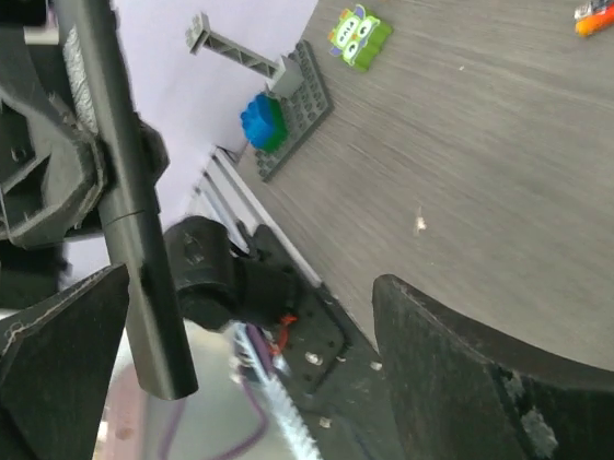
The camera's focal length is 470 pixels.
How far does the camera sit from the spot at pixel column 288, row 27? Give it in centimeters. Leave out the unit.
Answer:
64.2
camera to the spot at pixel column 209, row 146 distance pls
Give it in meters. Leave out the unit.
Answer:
0.695
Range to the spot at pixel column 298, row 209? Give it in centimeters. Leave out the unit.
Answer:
51.1
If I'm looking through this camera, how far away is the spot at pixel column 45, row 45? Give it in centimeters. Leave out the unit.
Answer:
21.9
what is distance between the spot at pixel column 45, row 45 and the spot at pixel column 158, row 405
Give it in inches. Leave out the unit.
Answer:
22.0
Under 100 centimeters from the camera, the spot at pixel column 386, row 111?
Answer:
Yes.
